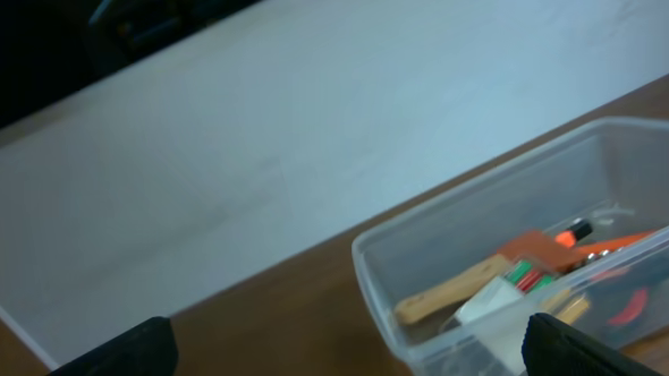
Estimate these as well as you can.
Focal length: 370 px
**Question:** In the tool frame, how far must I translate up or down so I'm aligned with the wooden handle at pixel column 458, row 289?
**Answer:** Move 17.1 cm down.

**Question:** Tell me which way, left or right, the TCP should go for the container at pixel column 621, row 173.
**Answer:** right

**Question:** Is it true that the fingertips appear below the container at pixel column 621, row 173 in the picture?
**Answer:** Yes.

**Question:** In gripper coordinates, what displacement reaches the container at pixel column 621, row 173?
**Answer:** Go 29.5 cm right, 7.4 cm down and 30.4 cm forward.

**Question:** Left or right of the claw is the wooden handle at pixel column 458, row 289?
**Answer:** Should be right.

